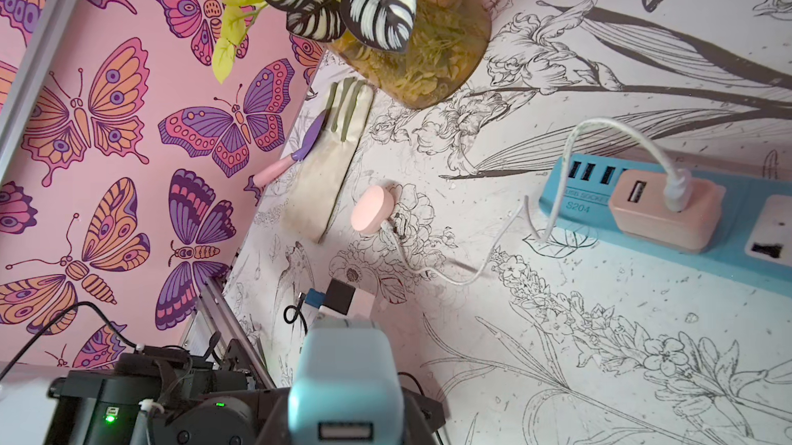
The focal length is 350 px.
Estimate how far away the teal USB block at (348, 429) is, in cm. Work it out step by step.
Actual size ≈ 2.5 cm
Edge pixels: (289, 429), (404, 430)
Size in pixels = √((404 − 289)² + (430 − 429)²) = 115 px
Distance from the camera = focal length × actual size ÷ size in pixels = 350 × 2.5 ÷ 115 = 7.6 cm
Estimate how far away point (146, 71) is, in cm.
61.6
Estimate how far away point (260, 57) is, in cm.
71.6
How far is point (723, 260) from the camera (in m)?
0.19
